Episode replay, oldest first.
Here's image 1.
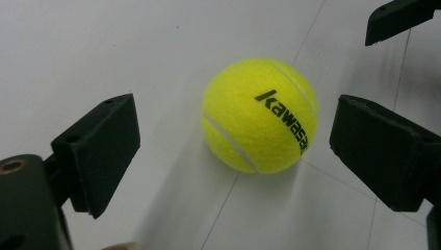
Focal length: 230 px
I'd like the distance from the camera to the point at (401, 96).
Approx. 20.1 centimeters
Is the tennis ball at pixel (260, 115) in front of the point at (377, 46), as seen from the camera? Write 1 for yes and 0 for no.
1
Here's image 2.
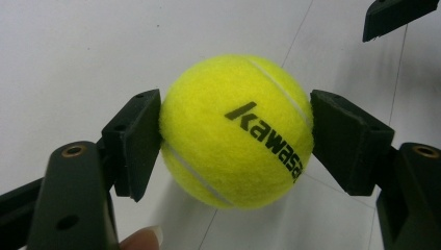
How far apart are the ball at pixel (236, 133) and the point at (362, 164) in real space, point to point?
Approx. 4.5 centimeters
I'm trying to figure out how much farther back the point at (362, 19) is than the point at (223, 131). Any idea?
Approx. 15.7 centimeters
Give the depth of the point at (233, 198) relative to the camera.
Approx. 7.5 centimeters
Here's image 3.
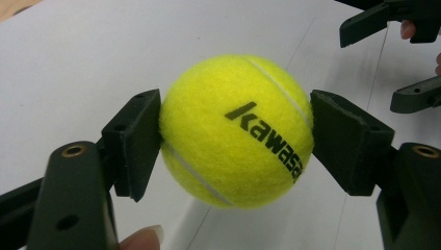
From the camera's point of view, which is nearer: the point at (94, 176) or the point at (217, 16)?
The point at (94, 176)
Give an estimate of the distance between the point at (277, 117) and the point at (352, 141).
Approx. 2.9 centimeters
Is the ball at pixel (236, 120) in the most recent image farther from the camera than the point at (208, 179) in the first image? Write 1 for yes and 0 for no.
0
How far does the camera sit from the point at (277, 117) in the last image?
Approx. 6.8 centimeters
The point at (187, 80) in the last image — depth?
Approx. 7.7 centimeters
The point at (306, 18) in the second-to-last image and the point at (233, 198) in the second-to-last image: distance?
Approx. 20.3 centimeters
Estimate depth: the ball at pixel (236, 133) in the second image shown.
Approx. 6.6 centimeters
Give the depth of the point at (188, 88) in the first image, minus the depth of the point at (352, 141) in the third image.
10.3 centimeters
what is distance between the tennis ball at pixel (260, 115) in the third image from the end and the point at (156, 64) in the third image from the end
Approx. 11.6 centimeters
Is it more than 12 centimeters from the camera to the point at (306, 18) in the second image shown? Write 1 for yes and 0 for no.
1
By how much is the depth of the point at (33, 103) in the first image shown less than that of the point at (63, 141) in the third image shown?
2.9 centimeters
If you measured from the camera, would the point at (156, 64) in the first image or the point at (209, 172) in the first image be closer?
The point at (209, 172) in the first image
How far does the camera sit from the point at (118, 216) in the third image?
Approx. 16.0 centimeters
